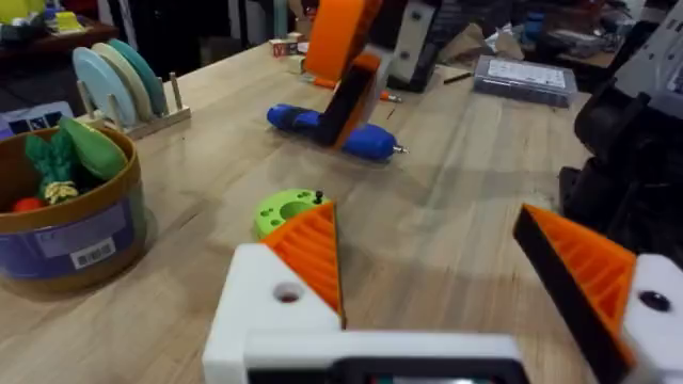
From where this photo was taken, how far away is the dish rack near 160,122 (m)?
0.585 m.
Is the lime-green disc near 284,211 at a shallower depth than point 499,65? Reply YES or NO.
YES.
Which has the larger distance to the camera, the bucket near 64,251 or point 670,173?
Point 670,173.
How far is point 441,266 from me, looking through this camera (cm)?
39.5 cm.
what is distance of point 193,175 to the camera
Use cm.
49.7 cm.
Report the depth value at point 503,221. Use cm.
46.3 cm.
